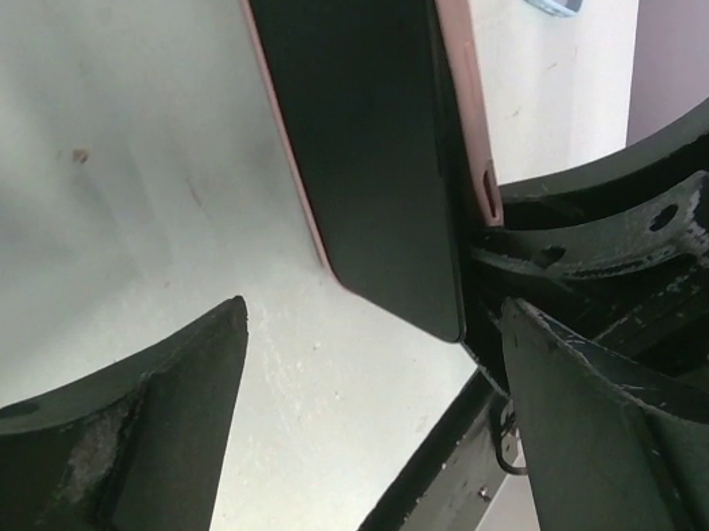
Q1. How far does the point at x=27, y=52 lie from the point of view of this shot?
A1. About 4.8 inches.

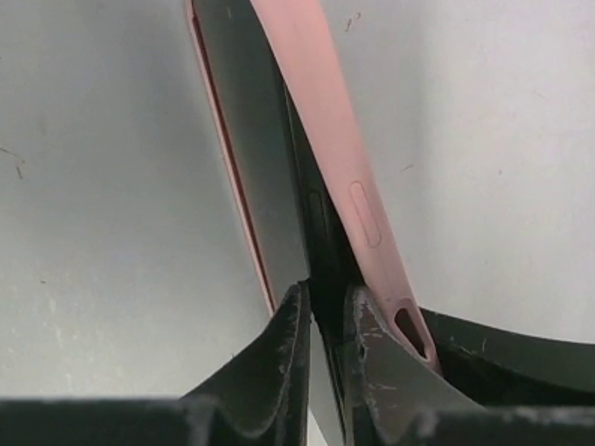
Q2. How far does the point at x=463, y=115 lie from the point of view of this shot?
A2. About 9.5 inches.

